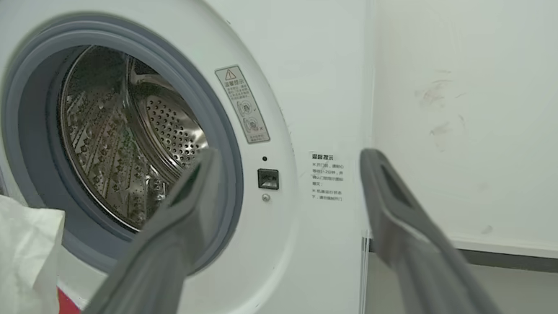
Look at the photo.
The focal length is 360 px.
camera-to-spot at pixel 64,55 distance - 45.2 centimetres
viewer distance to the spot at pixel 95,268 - 50.9 centimetres
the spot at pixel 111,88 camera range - 78.5 centimetres
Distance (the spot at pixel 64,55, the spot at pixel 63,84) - 7.5 centimetres
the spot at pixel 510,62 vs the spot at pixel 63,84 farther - the spot at pixel 510,62
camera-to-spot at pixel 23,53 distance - 41.1 centimetres
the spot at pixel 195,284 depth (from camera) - 46.2 centimetres
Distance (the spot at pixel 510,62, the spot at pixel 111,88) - 90.5 centimetres
